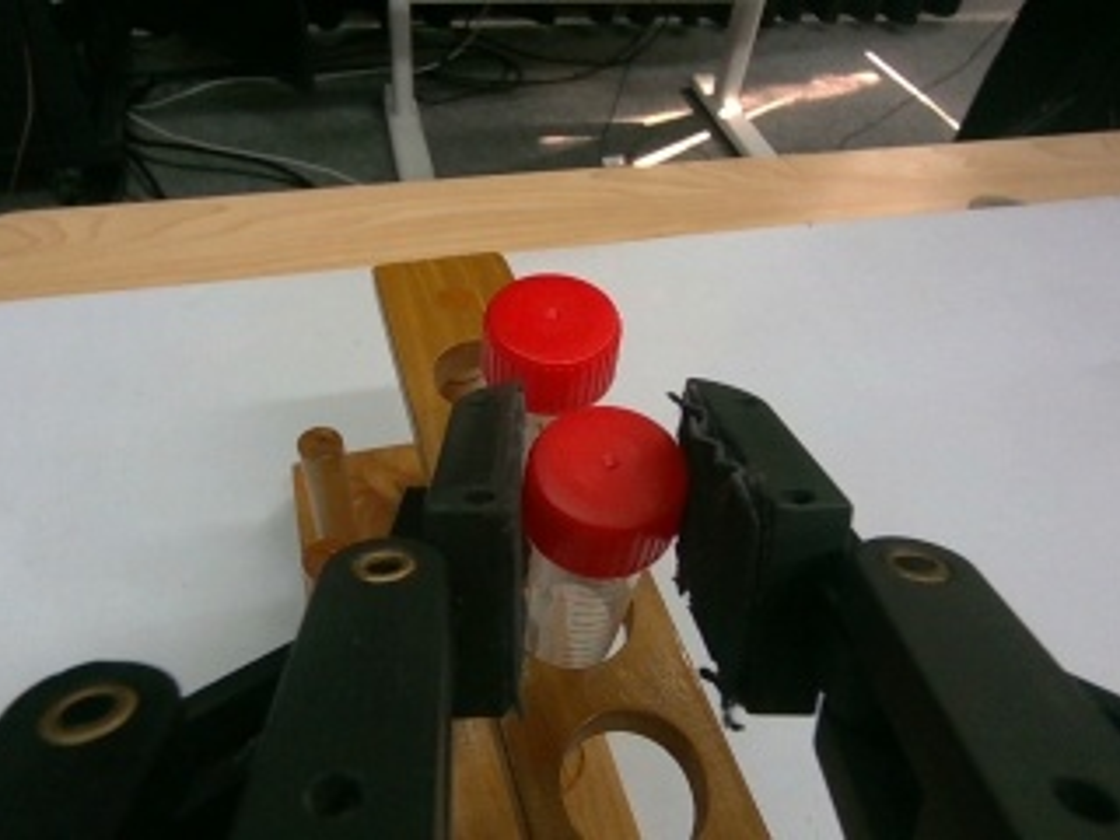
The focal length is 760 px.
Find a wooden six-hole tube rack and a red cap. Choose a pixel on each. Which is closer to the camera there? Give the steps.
Wooden six-hole tube rack: pixel (533, 789), depth ≈ 11.3 cm
Red cap: pixel (607, 467), depth ≈ 8.4 cm
Compare the depths: 8.4 < 11.3
Closer to the camera: red cap
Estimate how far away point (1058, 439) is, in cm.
29.3
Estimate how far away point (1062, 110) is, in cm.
130.7
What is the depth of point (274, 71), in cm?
148.8
